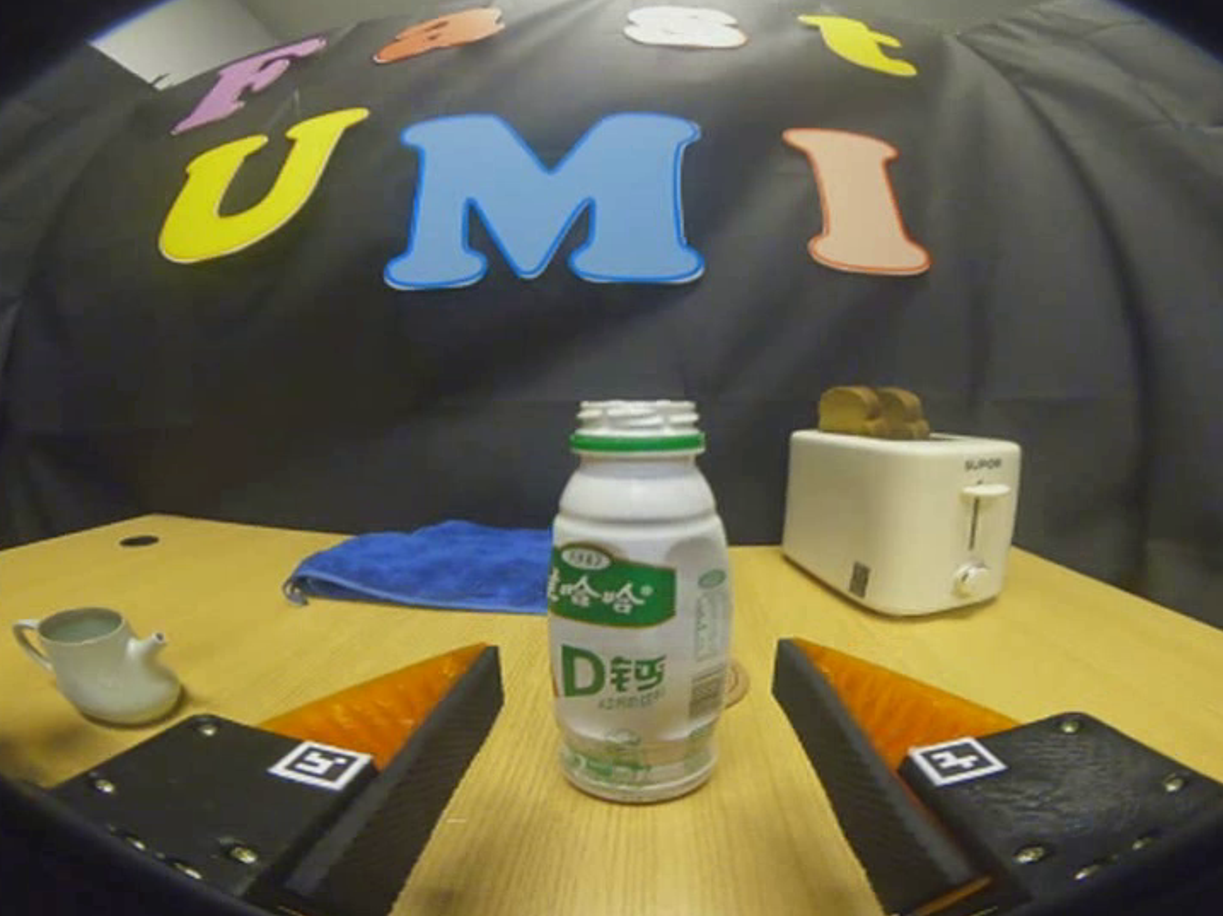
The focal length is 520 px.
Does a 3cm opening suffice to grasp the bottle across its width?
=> no
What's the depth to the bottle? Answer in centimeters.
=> 15.3cm
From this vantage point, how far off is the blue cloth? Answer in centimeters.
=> 41.2cm
